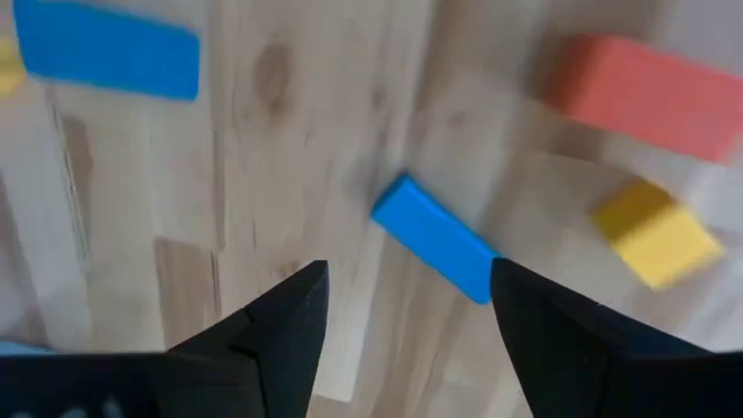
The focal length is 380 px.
[request] Sorting the image centre and the yellow round block at <12, 73> by x ascending, which comes first, the object or the centre?
[reply] the object
[request] If the yellow round block at <12, 73> slid steadily rightward across the picture while the long yellow block at <662, 242> stayed put, would their side-to-side gap shrink at first?
[reply] yes
